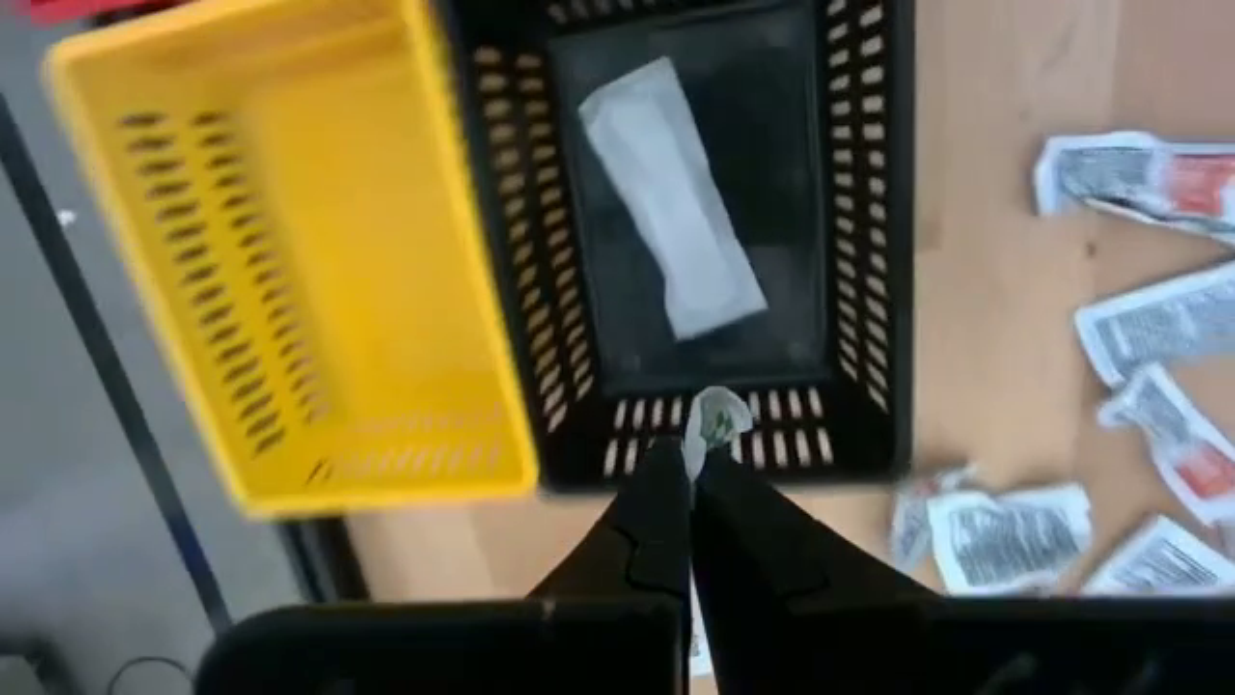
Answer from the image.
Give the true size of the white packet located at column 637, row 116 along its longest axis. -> 87 mm
